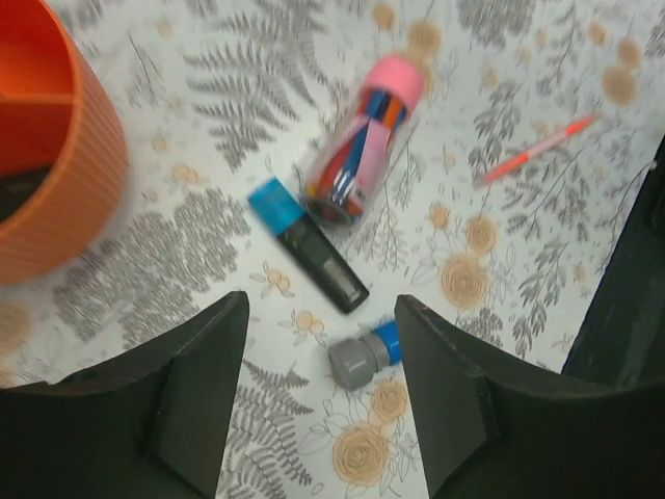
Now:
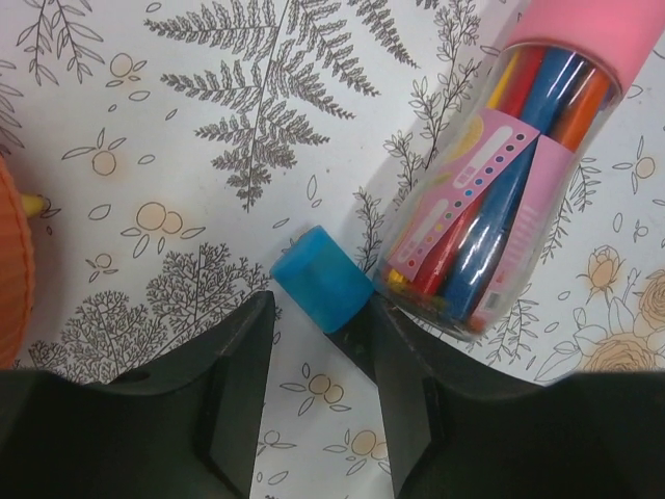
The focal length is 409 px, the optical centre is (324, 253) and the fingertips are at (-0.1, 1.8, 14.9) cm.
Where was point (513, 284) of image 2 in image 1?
[369, 186]
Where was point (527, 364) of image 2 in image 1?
[404, 273]
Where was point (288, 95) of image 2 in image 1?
[255, 117]
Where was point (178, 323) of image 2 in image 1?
[190, 233]
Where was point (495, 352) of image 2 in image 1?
[382, 263]
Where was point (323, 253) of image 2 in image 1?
[275, 189]
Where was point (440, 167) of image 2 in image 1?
[330, 141]
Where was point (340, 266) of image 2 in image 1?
[284, 198]
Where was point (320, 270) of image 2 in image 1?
[273, 199]
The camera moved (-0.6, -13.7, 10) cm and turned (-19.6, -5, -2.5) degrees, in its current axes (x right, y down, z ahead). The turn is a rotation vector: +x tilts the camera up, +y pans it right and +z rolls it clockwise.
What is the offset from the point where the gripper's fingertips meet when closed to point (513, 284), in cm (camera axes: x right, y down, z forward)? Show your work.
Same point in image 1: (369, 186)
Lens distortion: small
Corrected for the turn = (369, 186) rotated by (19.6, 5, 2.5) degrees = (421, 28)
Disparity in y = 28 − 284 = -256 px
Pixels from centre = 28 − 253 = -225 px
Depth = (focal length × move down − pixels from centre × move ahead) / disparity = (409 × (-13.7) − (-225) × 10) / (-256) = (-5603.3 − (-2250)) / (-256) = -3353.3 / (-256) = 13.1 cm
Right of the camera = (x − centre x) × depth / focal length = (513 − 324) × 13.1 / 409 = 6.1 cm
Down from the camera = (y − centre y) × depth / focal length = (284 − 253) × 13.1 / 409 = 1.0 cm
From the fingertips = (right, down, depth) − fingertips = (6.1, 1.0, 13.1) − (-0.1, 1.8, 14.9) = (6.2, -0.8, -1.8) cm
Would closing now pinch that exact spot? no
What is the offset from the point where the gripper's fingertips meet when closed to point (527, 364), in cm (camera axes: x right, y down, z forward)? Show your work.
Same point in image 1: (404, 273)
Lens distortion: small
Corrected for the turn = (404, 273) rotated by (19.6, 5, 2.5) degrees = (449, 133)
Disparity in y = 133 − 364 = -231 px
Pixels from centre = 133 − 253 = -120 px
Depth = (focal length × move down − pixels from centre × move ahead) / disparity = (409 × (-13.7) − (-120) × 10) / (-231) = (-5603.3 − (-1200)) / (-231) = -4403.3 / (-231) = 19.1 cm
Right of the camera = (x − centre x) × depth / focal length = (527 − 324) × 19.1 / 409 = 9.5 cm
Down from the camera = (y − centre y) × depth / focal length = (364 − 253) × 19.1 / 409 = 5.2 cm
From the fingertips = (right, down, depth) − fingertips = (9.5, 5.2, 19.1) − (-0.1, 1.8, 14.9) = (9.6, 3.4, 4.2) cm
Would closing now pinch that exact spot? no
